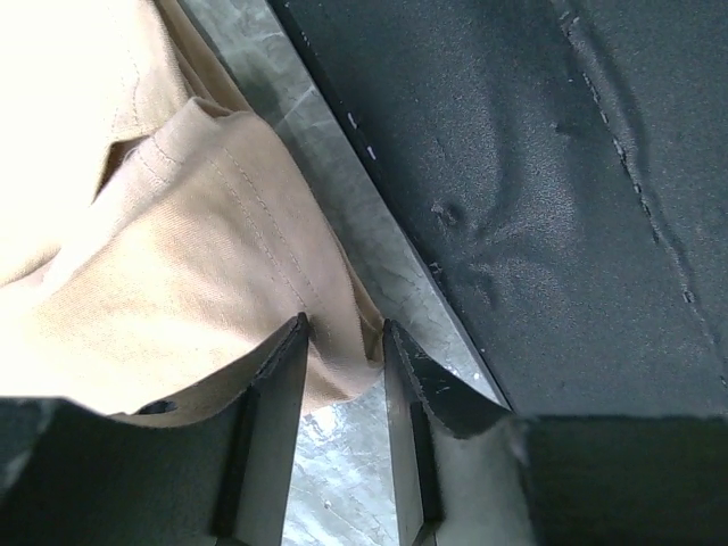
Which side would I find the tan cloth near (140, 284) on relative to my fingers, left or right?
Left

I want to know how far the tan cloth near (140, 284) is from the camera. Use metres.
0.147 m

